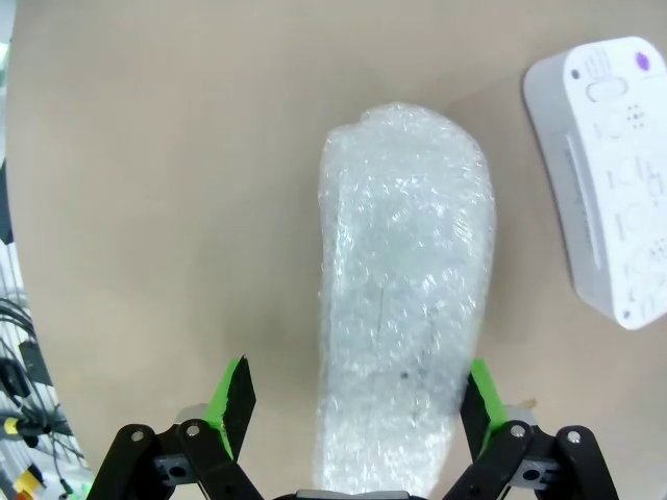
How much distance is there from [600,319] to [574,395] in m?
0.055

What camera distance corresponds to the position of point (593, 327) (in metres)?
0.191

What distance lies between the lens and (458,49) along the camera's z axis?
161 millimetres

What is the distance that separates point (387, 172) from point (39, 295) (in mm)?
264

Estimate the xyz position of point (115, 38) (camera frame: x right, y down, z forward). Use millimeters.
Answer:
(-130, -132, 170)

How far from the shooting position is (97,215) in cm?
19.8

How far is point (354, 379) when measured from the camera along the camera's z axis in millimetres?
122

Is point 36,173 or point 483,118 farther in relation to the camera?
point 36,173

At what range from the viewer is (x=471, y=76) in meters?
0.164

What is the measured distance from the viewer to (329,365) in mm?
123

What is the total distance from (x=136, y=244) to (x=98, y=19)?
14.8cm

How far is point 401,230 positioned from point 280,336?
12.1cm

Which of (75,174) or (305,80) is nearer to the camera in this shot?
(305,80)

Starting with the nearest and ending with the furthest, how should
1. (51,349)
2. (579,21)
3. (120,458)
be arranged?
(120,458) < (579,21) < (51,349)

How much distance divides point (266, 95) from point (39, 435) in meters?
0.671

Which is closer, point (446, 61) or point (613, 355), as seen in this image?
point (446, 61)

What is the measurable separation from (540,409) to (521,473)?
0.154 metres

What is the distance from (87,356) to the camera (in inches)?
8.91

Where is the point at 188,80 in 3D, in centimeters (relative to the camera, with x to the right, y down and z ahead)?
(-7.7, -9.5, 17.5)

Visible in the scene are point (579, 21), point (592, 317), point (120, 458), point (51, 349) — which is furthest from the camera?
point (51, 349)

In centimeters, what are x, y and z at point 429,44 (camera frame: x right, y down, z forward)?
(4.8, -10.7, 16.2)

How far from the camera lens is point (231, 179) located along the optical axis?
0.614 ft

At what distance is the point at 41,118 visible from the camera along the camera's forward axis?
185 mm
